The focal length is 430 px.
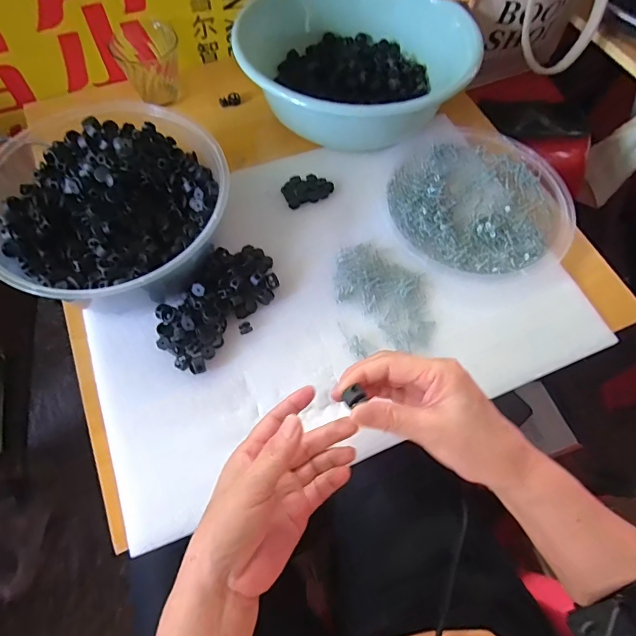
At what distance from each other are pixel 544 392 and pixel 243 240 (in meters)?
0.60

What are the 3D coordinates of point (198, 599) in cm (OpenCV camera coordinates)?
(-7.6, 17.9, 27.2)

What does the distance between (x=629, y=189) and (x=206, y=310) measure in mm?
812

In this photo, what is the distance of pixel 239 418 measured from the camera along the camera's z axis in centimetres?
43.0

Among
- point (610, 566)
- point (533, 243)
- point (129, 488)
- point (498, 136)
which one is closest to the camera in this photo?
point (610, 566)

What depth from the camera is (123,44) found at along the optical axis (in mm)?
603

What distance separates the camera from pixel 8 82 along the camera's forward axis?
596 millimetres

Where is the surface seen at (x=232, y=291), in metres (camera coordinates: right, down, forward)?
(-0.094, -0.029, 0.470)

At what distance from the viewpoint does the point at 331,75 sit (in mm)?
607

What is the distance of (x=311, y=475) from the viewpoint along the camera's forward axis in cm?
35.4

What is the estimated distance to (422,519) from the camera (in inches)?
18.41

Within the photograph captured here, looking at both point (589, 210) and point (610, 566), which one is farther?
point (589, 210)

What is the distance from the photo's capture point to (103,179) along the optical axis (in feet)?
1.50

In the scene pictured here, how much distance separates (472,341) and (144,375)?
1.155 feet

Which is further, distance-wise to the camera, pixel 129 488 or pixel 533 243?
pixel 533 243

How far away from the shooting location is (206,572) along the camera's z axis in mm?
275

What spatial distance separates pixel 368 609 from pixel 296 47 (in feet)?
2.46

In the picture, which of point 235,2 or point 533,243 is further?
point 235,2

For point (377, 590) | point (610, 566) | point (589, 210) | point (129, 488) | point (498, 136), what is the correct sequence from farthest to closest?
point (589, 210), point (498, 136), point (377, 590), point (129, 488), point (610, 566)

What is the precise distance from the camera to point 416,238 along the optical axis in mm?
518

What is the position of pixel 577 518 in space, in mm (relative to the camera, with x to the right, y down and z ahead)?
(177, 136, 291)

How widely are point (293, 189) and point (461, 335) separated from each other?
0.901 ft

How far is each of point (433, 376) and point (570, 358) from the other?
25.6 centimetres
